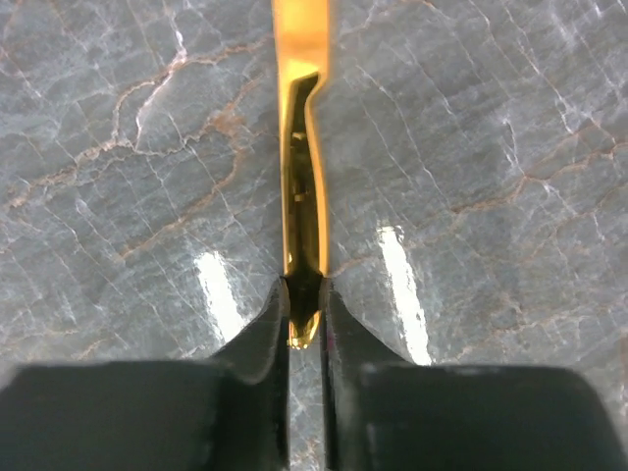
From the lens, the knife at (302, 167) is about 5.7 inches away.
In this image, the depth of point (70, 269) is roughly 6.0 inches.
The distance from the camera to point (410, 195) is 5.9 inches.
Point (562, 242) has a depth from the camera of 6.0 inches.
